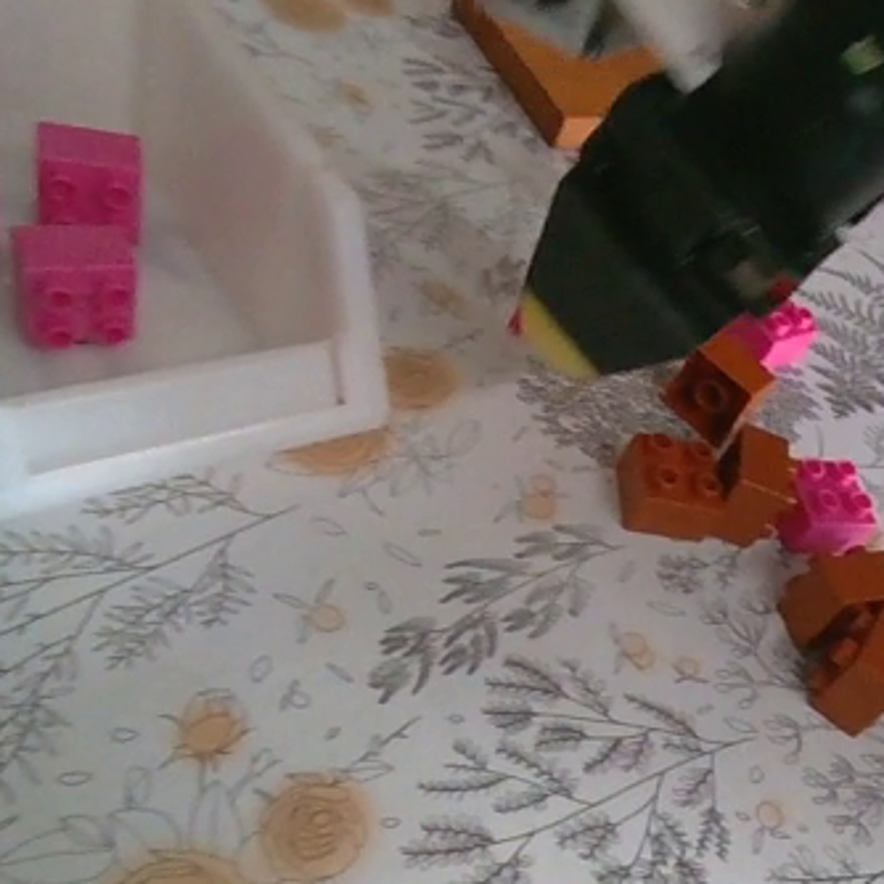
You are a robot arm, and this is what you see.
Query: Which side border of the image, right or left, has less space between it and the white bin @ 3,30?
Result: Left.
Query: Sweeping your eyes right to left across the picture, which one do you see second, the orange-brown brick @ 670,483 or the pink brick @ 75,271?
Result: The pink brick.
Query: Approaching the orange-brown brick @ 670,483 to sweep it over to the pink brick @ 75,271: come at it from the left or right, in camera terms?
Result: Right.
